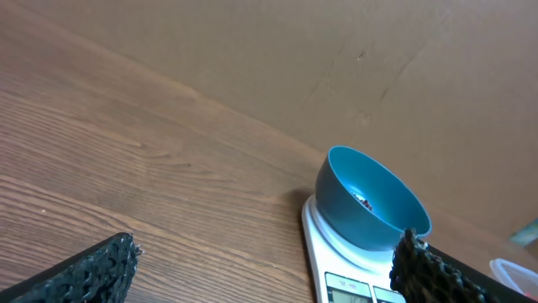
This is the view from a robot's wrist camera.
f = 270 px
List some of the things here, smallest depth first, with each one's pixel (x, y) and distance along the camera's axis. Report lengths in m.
1. white kitchen scale: [343, 272], 0.329 m
2. blue bowl: [359, 197], 0.455 m
3. white plastic container: [523, 280], 0.501 m

